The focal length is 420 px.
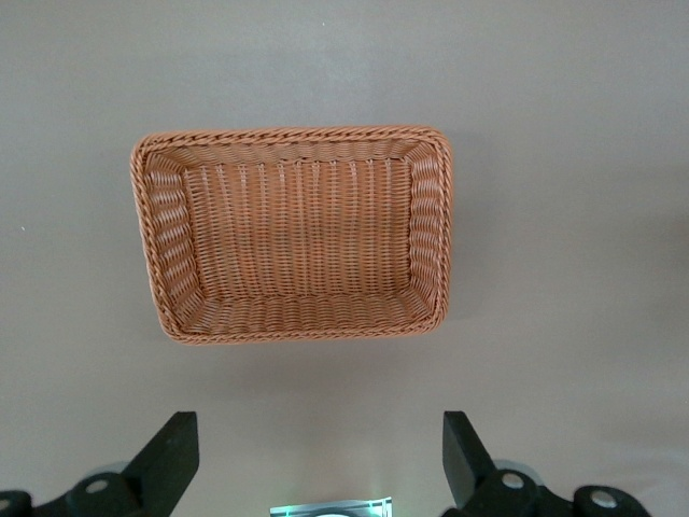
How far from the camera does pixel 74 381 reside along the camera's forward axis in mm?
570

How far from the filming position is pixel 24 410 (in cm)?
57.8

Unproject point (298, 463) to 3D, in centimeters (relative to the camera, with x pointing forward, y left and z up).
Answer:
(63.1, 7.5, -30.5)

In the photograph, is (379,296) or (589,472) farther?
(589,472)

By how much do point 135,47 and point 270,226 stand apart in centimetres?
24.5

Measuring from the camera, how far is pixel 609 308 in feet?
1.91

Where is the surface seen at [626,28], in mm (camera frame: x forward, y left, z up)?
(478, -321, 271)

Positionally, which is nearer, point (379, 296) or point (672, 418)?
point (379, 296)

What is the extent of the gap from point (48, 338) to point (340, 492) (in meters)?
0.48

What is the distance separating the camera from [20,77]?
45.8 centimetres

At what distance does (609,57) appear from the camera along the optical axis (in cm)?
48.6

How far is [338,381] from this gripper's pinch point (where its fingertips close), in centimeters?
44.2

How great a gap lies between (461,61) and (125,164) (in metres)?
0.41

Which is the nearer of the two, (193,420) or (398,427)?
(193,420)

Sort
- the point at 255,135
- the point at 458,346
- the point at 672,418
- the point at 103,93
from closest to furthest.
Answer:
the point at 255,135 → the point at 103,93 → the point at 458,346 → the point at 672,418

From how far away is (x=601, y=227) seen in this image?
54.7cm

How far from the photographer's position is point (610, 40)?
0.48m

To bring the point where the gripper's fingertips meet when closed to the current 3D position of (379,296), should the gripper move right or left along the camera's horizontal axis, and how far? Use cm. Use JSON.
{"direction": "right", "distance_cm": 5.2}

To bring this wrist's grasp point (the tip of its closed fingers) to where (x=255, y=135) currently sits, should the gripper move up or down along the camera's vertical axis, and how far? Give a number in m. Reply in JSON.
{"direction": "up", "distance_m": 0.196}

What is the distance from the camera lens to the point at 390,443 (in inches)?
24.79

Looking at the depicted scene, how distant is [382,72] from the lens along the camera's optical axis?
0.48 metres

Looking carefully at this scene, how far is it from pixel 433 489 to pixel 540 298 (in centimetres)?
34.9

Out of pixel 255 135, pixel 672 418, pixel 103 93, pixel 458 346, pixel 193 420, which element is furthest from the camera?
pixel 672 418

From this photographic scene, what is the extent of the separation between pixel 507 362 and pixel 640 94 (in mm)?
382

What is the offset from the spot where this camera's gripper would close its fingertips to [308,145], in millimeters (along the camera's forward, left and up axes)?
(296, 33, 192)

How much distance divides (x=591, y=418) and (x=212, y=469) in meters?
0.58

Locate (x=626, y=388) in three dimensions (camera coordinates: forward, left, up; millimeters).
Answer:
(624, -420, -189)
